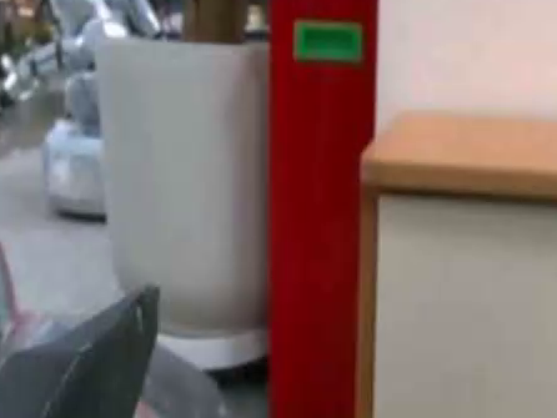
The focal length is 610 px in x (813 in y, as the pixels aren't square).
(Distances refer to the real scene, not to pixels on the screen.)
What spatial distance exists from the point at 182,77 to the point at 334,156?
24.2cm

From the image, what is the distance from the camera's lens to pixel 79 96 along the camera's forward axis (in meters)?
2.12

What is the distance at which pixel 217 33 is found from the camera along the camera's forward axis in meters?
1.05

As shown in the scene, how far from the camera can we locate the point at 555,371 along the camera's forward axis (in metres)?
0.36

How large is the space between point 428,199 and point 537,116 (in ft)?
1.06

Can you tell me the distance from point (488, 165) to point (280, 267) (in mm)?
545

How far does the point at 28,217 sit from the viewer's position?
2.17 meters

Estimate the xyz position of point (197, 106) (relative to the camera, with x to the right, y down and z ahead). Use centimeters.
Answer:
(-11.3, -11.0, 92.3)

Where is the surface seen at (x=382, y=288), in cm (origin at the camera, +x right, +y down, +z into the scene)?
(6.5, 3.7, 37.4)

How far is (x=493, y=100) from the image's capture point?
2.055 ft

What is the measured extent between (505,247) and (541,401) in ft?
0.27

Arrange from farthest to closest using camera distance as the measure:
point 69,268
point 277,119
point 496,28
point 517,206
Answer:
1. point 69,268
2. point 277,119
3. point 496,28
4. point 517,206

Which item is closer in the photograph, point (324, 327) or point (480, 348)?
point (480, 348)

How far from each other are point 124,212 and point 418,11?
0.56 metres

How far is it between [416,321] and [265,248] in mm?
662

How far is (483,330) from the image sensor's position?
0.36 metres

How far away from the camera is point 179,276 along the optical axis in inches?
38.89

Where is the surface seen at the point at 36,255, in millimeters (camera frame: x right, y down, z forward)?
(-664, 101, 1786)

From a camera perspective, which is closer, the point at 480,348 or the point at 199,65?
the point at 480,348

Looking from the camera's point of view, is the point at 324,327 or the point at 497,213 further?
the point at 324,327

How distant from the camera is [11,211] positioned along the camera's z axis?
2.24 m

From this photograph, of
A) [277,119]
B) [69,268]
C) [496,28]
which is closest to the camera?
[496,28]

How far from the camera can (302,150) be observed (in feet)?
2.75
